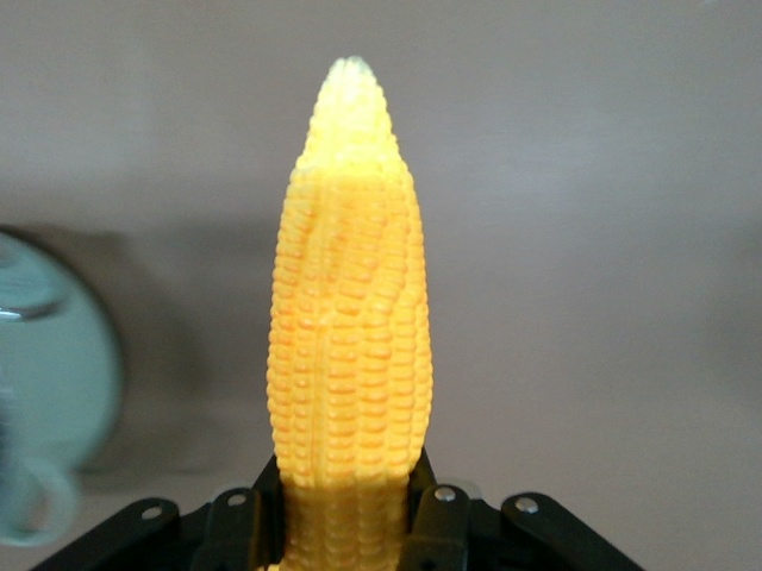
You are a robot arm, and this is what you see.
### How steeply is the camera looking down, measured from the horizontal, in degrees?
79

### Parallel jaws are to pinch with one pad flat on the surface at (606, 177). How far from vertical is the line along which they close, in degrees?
0

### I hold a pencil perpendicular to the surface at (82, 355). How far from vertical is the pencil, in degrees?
88

